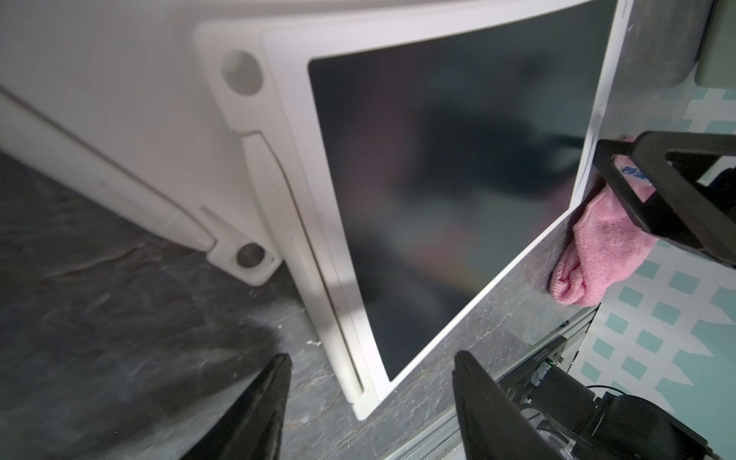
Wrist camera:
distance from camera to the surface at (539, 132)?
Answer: roughly 146 mm
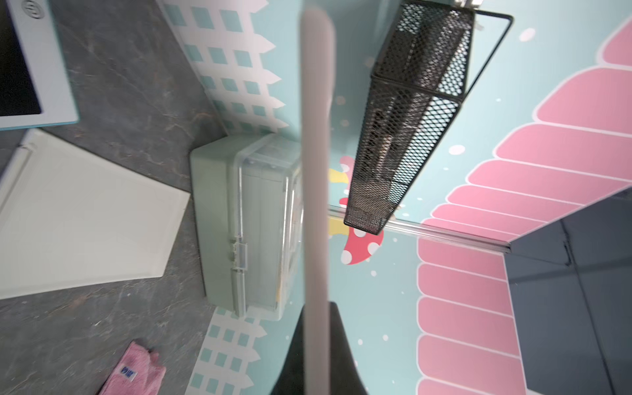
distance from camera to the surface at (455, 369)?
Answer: roughly 562 mm
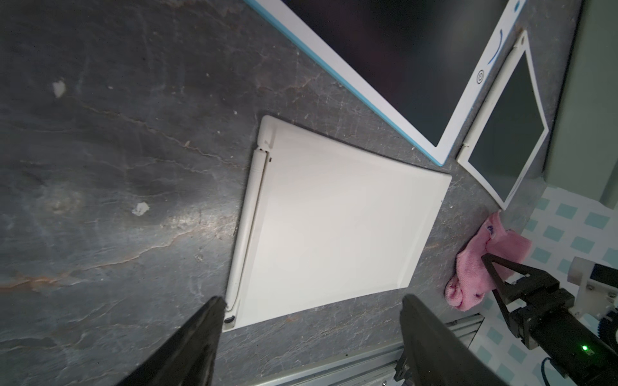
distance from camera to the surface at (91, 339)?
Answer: roughly 129 mm
